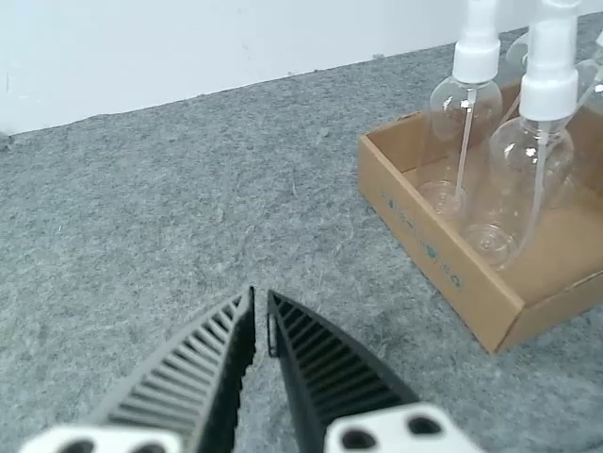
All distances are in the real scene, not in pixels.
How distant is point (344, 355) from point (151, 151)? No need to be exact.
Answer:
approximately 38 cm
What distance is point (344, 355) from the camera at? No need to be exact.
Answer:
approximately 10 cm
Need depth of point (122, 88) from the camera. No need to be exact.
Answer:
approximately 50 cm
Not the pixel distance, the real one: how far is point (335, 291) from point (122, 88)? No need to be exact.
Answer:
approximately 37 cm
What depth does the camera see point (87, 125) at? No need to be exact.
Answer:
approximately 46 cm
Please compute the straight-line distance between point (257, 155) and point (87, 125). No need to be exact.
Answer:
approximately 20 cm
